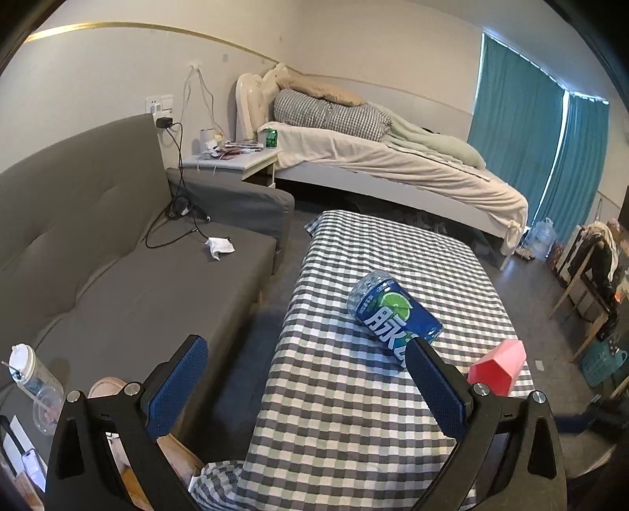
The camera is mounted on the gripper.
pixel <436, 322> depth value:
235 mm
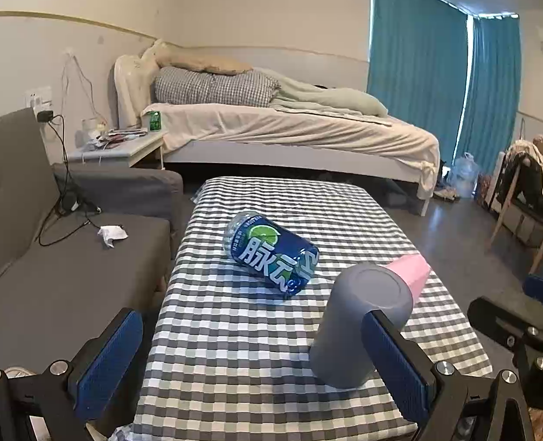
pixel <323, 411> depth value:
187 mm
